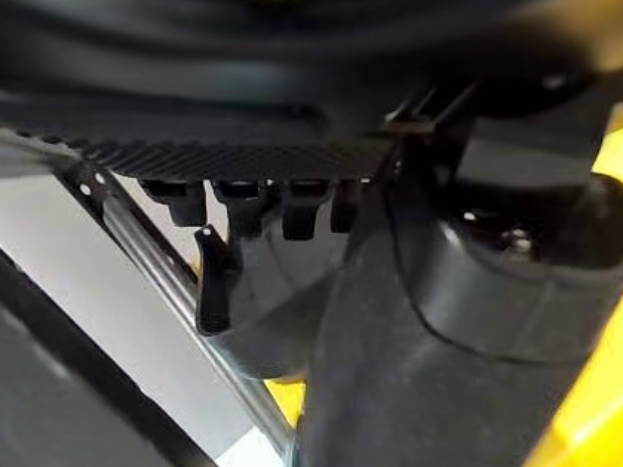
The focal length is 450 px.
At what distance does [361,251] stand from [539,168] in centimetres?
2.7

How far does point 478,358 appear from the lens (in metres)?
0.06

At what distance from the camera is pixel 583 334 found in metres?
0.06

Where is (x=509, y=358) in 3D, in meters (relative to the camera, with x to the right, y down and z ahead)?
(0.027, 0.017, 0.064)

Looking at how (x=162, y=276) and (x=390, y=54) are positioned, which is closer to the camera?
(x=390, y=54)

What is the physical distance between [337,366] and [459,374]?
21mm

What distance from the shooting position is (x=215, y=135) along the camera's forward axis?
0.213 ft

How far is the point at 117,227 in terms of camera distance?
0.57m

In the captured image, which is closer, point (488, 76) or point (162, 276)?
point (488, 76)

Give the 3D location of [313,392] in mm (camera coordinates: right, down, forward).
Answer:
(0, 31, 86)

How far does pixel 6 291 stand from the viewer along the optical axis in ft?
0.25

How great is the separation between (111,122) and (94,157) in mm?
20

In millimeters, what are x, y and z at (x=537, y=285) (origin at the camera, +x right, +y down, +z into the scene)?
(28, 7, 58)

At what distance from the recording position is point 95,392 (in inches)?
3.25

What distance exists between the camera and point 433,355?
65mm

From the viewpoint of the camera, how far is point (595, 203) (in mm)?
67

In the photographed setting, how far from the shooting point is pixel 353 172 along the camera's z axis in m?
0.09

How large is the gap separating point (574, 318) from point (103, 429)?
0.08 metres

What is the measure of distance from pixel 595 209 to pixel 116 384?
0.09 m

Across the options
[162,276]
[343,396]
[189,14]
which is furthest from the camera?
[162,276]

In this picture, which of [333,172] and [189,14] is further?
[333,172]

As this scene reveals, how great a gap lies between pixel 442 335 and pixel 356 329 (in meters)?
0.01

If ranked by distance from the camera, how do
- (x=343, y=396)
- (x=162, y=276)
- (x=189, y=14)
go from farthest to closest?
(x=162, y=276) > (x=343, y=396) > (x=189, y=14)
